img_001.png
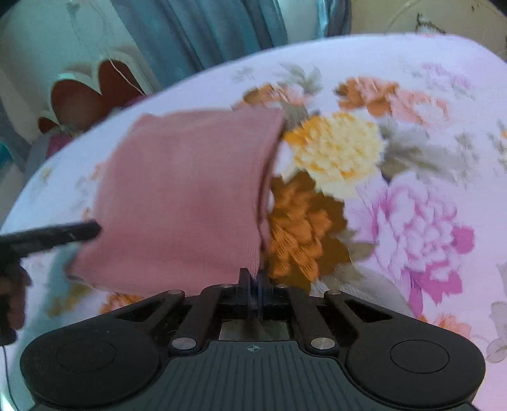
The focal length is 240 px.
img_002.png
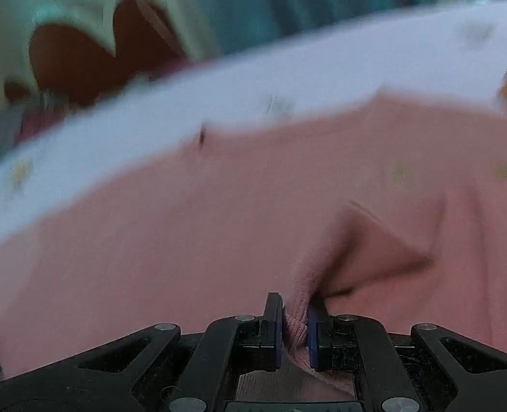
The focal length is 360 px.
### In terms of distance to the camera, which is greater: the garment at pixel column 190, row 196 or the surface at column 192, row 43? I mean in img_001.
The surface at column 192, row 43.

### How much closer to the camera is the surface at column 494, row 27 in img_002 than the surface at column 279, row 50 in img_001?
12.1 cm.

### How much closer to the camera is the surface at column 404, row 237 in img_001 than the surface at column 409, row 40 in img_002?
20.4 cm.

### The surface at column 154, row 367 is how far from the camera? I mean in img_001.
4.4 cm.

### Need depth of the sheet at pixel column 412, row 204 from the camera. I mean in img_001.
17.0 cm.

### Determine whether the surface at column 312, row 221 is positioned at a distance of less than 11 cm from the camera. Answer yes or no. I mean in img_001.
No.

